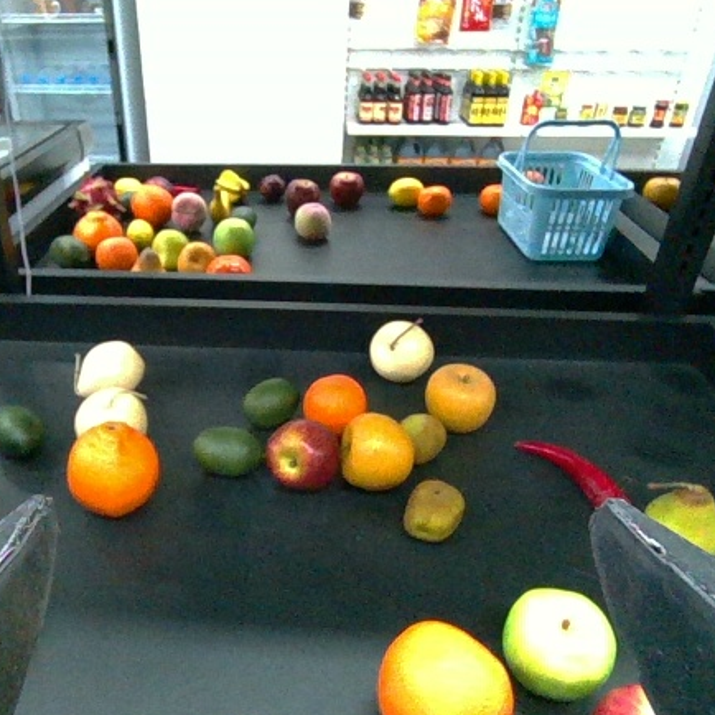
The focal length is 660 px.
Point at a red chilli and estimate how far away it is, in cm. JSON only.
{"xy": [570, 468], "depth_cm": 74.9}
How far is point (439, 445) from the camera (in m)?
0.78
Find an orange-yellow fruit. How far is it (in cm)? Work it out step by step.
Position in the image: (379, 450)
Opposite edges: (378, 414), (378, 491)
Size in the image = 491 - 414 = 77 px
Actual size: about 8.7 cm
Depth = focal length * actual size / size in the image = 660 * 8.7 / 77 = 74.6 cm
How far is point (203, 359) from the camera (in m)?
1.00
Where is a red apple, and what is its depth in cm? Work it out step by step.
Position in the image: (302, 453)
Opposite edges: (266, 454), (338, 454)
Size in the image = 338 - 266 = 72 px
Actual size: about 8.0 cm
Depth = focal length * actual size / size in the image = 660 * 8.0 / 72 = 73.3 cm
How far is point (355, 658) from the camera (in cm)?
55.8
